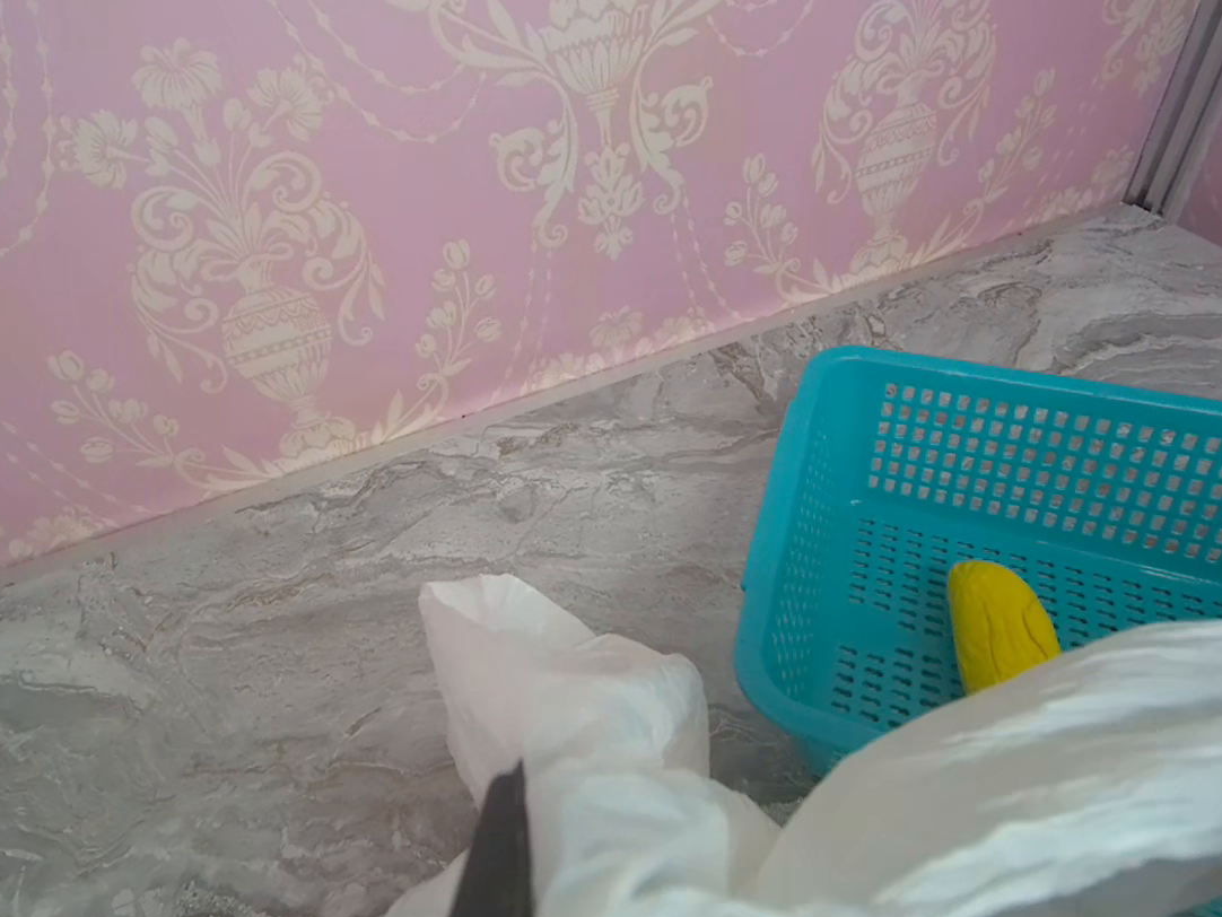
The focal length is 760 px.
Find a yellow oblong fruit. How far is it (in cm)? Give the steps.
Location: (997, 617)
Opposite edges: (953, 632), (1040, 603)
Apparent size = √((1040 − 953)² + (632 − 603)²) = 92 px
Real size ≈ 5.1 cm
Depth = focal length × real size / apparent size = 760 × 5.1 / 92 = 42.1 cm
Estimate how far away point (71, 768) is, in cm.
48.1
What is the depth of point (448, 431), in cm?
67.4
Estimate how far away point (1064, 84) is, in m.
0.723
